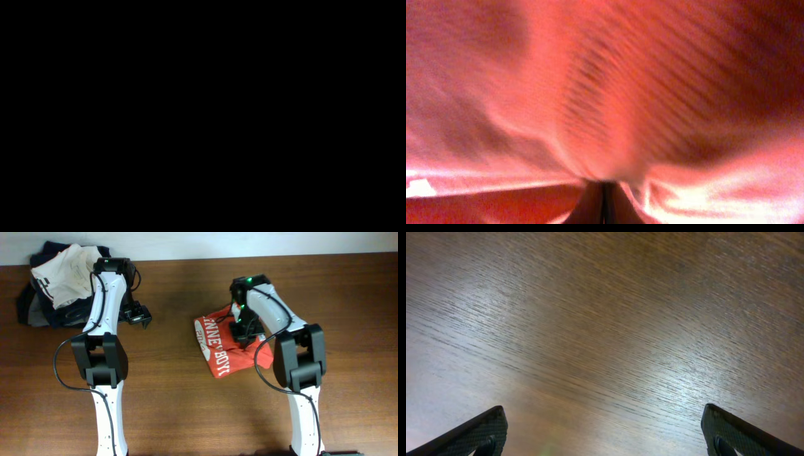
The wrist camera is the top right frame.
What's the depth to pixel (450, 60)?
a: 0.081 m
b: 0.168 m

a

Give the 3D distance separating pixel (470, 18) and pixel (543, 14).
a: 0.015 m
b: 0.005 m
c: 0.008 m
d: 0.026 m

d

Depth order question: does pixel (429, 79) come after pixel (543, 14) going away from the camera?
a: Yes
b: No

a

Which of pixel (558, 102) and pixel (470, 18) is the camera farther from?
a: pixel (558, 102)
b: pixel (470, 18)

a

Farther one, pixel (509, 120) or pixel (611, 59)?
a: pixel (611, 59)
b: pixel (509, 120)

b

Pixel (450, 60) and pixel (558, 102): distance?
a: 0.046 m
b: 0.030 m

a

